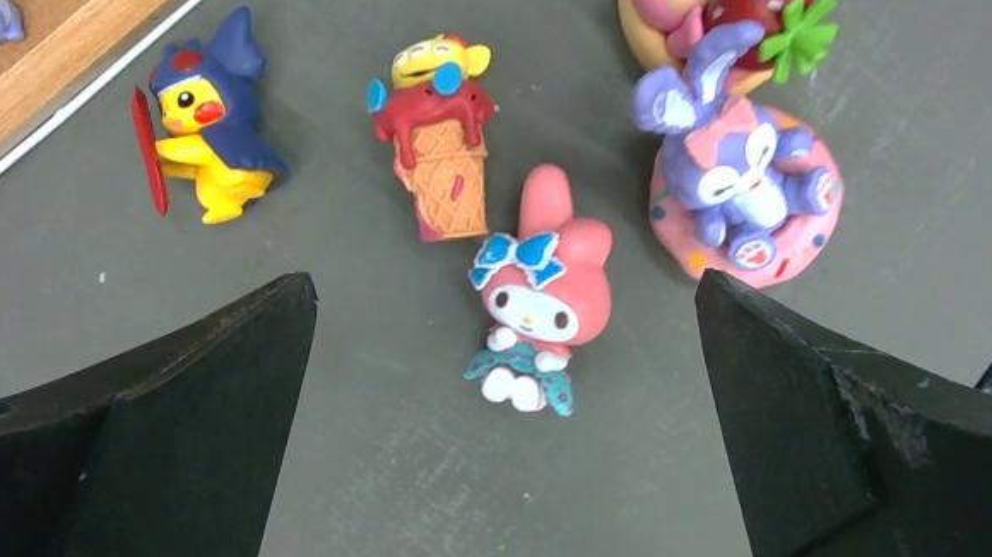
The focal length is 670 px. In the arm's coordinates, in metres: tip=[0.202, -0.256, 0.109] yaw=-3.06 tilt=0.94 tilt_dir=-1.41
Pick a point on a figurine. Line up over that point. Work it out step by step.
Figurine: at (541, 279)
Where the gripper would land: (524, 278)
Offset right in the image ≈ 0.005 m
Offset up in the image ≈ 0.001 m
Image right, in the arm's axes = (cos(yaw), sin(yaw)) = (cos(-3.06), sin(-3.06)) = (-0.997, -0.082)
Image up, in the arm's axes = (-sin(yaw), cos(yaw)) = (0.082, -0.997)
Move = offset right · image right + offset up · image up = 0.005 · (-0.997, -0.082) + 0.001 · (0.082, -0.997) = (-0.005, -0.001) m
Goal = tip + move = (0.202, -0.256) + (-0.005, -0.001) = (0.197, -0.257) m
Distance to move = √((-0.005)² + (-0.001)²) = 0.005 m
Lined up before the move (within 0.02 m)? 0.005 < 0.02, so yes
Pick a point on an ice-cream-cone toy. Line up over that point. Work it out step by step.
Ice-cream-cone toy: at (433, 113)
Where the gripper would land: (524, 278)
Offset right in the image ≈ -0.028 m
Offset up in the image ≈ 0.051 m
Image right, in the arm's axes = (cos(yaw), sin(yaw)) = (cos(-3.06), sin(-3.06)) = (-0.997, -0.082)
Image up, in the arm's axes = (-sin(yaw), cos(yaw)) = (0.082, -0.997)
Move = offset right · image right + offset up · image up = -0.028 · (-0.997, -0.082) + 0.051 · (0.082, -0.997) = (0.032, -0.049) m
Goal = tip + move = (0.202, -0.256) + (0.032, -0.049) = (0.234, -0.305) m
Distance to move = √(0.032² + (-0.049)²) = 0.059 m
Lined up before the move (within 0.02 m)? 0.059 ≥ 0.02, so no
